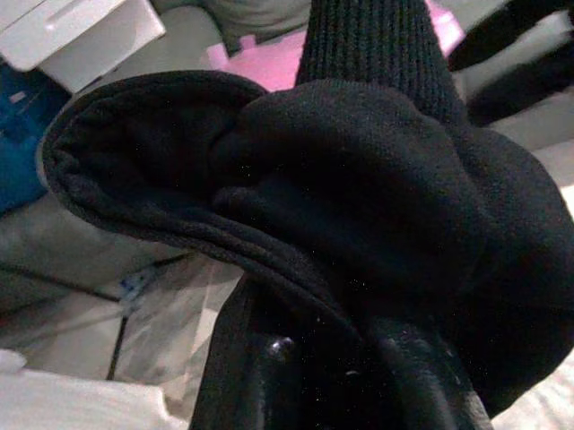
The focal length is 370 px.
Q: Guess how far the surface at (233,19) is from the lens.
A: Roughly 105.1 cm from the viewpoint.
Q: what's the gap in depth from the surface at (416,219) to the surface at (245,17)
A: Estimated 97.7 cm.
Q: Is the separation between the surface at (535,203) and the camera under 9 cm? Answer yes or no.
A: yes
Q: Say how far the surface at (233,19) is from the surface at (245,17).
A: 3.9 cm or so.
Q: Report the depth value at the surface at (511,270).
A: I'd estimate 6.6 cm.
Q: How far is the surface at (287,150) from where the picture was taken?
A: Approximately 6.4 cm.
